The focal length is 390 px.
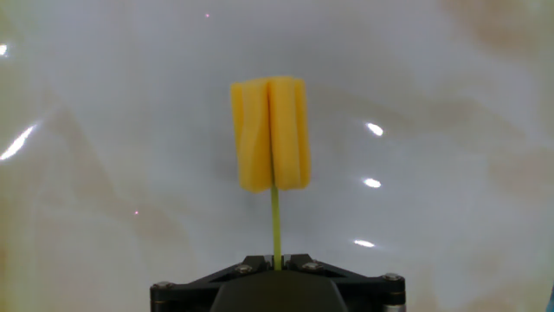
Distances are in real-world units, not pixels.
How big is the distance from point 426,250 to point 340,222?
0.074m

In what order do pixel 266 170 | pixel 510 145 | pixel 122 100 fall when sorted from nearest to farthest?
pixel 266 170
pixel 122 100
pixel 510 145

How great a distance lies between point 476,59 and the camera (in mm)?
319

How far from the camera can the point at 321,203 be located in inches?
12.30

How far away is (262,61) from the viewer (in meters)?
0.306

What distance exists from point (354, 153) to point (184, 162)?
13.4 cm

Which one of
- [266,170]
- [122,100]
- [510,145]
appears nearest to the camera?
[266,170]

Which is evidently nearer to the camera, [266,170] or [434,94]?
[266,170]

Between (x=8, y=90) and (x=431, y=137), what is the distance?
0.329 meters

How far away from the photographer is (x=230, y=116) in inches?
12.17

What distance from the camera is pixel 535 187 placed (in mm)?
324

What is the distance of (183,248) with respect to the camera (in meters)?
0.305

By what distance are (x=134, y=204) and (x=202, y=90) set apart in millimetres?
102

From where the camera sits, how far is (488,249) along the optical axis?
1.058 feet

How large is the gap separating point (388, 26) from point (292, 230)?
7.08 inches

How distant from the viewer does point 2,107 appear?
29.3cm

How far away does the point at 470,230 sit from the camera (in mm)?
321

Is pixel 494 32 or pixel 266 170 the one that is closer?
pixel 266 170

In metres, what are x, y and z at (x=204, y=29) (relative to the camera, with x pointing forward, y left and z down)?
(0.303, 0.058, -0.102)

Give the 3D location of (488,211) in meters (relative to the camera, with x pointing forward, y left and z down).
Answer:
(0.322, -0.171, 0.041)

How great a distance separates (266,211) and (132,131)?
120 millimetres

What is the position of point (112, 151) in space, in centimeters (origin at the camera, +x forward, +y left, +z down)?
(30.0, 12.8, -0.8)
